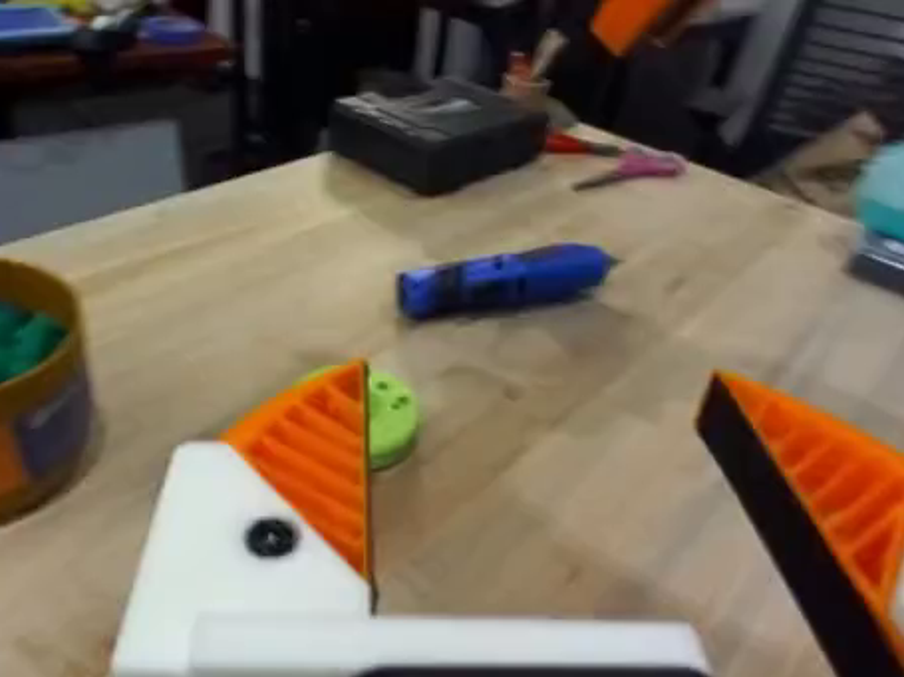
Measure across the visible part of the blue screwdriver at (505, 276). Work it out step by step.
Physical size ~ 4.6 cm
Endpoints: (502, 255), (511, 308)
Size in the image = sqrt((511 - 502)**2 + (308 - 255)**2) = 54 px
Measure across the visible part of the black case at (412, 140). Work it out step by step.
Physical size ~ 25.7 cm
Endpoints: (338, 154), (545, 117)
Size in the image = sqrt((545 - 338)**2 + (154 - 117)**2) = 210 px
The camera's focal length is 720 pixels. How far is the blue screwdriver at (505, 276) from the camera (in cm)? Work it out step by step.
Depth = focal length * physical size / size in the image = 720 * 4.6 / 54 = 61.3 cm
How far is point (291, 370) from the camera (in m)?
0.530
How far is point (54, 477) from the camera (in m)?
0.407
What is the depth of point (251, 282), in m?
0.619
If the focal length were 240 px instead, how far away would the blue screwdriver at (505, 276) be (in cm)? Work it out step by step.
Depth = focal length * physical size / size in the image = 240 * 4.6 / 54 = 20.4 cm
